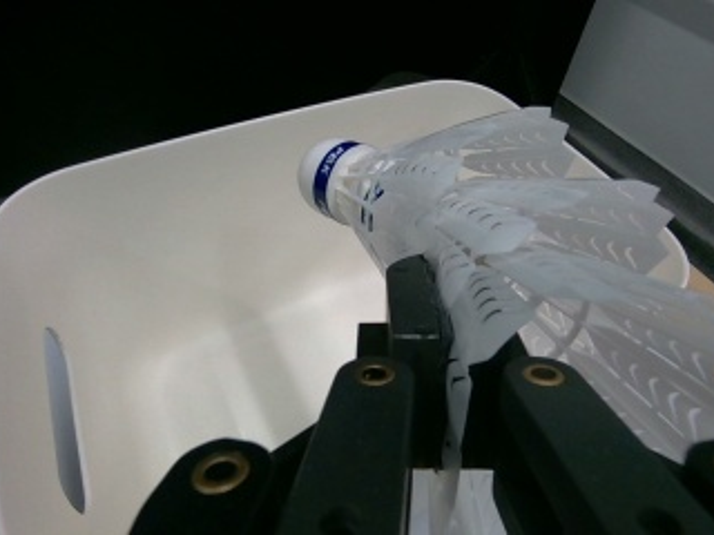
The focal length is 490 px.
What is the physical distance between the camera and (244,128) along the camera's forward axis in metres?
0.25

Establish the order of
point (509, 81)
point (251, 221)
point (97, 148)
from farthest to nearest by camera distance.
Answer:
point (509, 81) > point (97, 148) > point (251, 221)

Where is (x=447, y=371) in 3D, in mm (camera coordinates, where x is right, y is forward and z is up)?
(16, 84, -18)

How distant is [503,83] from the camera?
1.20 meters

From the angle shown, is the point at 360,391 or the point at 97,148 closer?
the point at 360,391

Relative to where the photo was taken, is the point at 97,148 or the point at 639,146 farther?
the point at 639,146

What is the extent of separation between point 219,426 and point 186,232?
11.5cm

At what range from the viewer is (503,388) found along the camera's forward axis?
0.228 ft

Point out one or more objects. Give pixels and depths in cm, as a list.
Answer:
- shuttlecock [496, 239]: 11.2 cm

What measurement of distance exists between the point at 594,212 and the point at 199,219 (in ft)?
0.69

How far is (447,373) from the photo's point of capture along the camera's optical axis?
84 millimetres

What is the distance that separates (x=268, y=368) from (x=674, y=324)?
0.26 m

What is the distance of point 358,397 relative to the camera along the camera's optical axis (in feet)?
0.22

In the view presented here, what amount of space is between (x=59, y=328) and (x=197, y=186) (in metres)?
0.09

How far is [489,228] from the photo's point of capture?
0.12 metres

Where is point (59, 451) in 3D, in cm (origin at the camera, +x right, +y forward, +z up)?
(-11.1, 18.8, -6.9)

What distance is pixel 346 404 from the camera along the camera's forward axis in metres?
0.07

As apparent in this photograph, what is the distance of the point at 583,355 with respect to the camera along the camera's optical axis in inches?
4.09
